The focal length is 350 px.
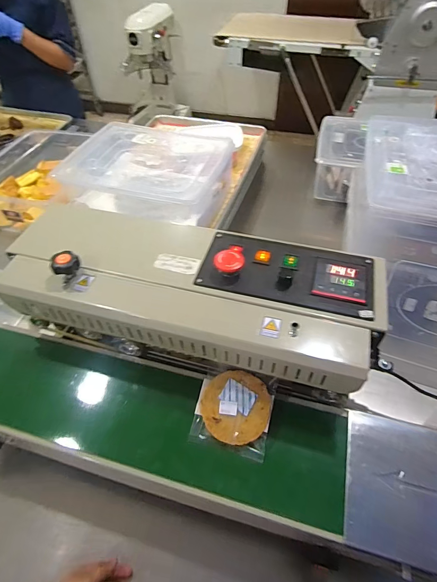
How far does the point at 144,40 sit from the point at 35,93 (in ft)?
3.42

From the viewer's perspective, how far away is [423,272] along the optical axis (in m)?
0.61

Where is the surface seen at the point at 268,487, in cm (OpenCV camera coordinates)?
(6.0, 23.3, 41.5)

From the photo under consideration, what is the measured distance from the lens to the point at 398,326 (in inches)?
25.49

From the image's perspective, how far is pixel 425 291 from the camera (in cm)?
61.6

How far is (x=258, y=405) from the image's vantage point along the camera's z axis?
452 millimetres

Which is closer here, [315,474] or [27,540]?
[315,474]

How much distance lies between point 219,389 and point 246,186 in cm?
70.8

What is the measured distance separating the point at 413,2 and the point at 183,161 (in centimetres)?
142.7

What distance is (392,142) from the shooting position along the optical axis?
725 millimetres

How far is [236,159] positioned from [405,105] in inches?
48.14

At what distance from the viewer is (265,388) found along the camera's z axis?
0.46 metres

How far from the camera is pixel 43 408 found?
1.857 ft

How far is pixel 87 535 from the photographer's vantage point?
51.1 centimetres

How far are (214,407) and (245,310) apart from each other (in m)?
0.13

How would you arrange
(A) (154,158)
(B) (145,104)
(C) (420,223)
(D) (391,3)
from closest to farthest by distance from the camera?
(C) (420,223) → (A) (154,158) → (D) (391,3) → (B) (145,104)

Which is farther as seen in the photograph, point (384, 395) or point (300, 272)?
point (384, 395)

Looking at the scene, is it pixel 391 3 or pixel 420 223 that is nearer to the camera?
pixel 420 223

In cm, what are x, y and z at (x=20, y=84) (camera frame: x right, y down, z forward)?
(-76.5, -80.0, 135.2)

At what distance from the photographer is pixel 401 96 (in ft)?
5.53

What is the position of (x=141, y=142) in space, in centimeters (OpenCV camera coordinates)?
(-19.7, -38.0, 89.6)

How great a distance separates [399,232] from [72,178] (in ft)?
2.29

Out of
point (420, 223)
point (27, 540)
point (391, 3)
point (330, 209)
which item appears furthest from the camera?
point (391, 3)
